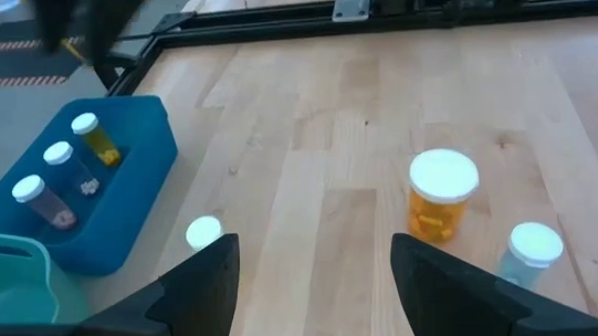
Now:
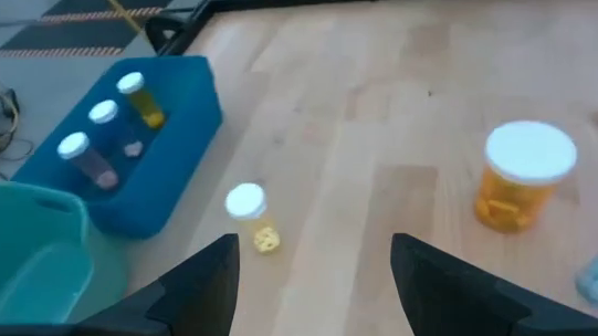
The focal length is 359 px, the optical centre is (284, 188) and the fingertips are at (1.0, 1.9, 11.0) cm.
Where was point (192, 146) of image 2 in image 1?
[150, 181]
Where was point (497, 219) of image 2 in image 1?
[426, 232]
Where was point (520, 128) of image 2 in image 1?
[435, 155]
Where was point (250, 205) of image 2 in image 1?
[209, 236]
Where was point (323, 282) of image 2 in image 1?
[282, 301]
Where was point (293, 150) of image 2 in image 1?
[246, 181]
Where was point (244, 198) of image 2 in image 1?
[203, 229]
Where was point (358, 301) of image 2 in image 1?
[315, 314]
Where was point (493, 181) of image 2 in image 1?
[420, 200]
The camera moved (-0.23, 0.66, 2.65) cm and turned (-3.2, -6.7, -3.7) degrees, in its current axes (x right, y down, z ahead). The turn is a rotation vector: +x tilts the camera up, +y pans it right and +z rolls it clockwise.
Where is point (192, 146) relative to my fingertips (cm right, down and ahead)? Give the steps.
In image 1: (150, 181)
Lens distortion: small
With the camera's turn undone = (150, 181) rotated by (3.2, 6.7, 3.7) degrees = (197, 154)
Disparity in y = 154 − 146 = 8 px, too small to triangulate
Depth ≈ 34.5 cm
Right of the camera = (x − centre x) × depth ÷ focal length = (192 − 284) × 34.5 ÷ 359 = -8.8 cm
Down from the camera = (y − centre y) × depth ÷ focal length = (146 − 188) × 34.5 ÷ 359 = -4.0 cm
From the fingertips = (right, down, depth) − fingertips = (-8.8, -4.0, 34.5) − (1.0, 1.9, 11.0) = (-9.8, -5.9, 23.5) cm
Is that point where the fingertips would close? no
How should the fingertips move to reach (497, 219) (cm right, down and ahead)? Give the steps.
In image 1: (426, 232)
Lens distortion: small
With the camera's turn undone = (426, 232) rotated by (3.2, 6.7, 3.7) degrees = (473, 225)
Disparity in x = 473 − 497 = -24 px
Pixels from centre = 473 − 284 = 189 px
Depth = (focal length × move right − pixels from centre × move ahead) ÷ disparity = (359 × (-0.23) − 189 × 2.65) ÷ (-24) = (-82.57 − 500.85) ÷ (-24) = -583.42 ÷ (-24) = 24.3 cm
Right of the camera ≈ 14.6 cm
Down from the camera ≈ 2.1 cm
From the fingertips = (right, down, depth) − fingertips = (14.6, 2.1, 24.3) − (1.0, 1.9, 11.0) = (13.6, 0.2, 13.3) cm
Is that point where the fingertips would close? no
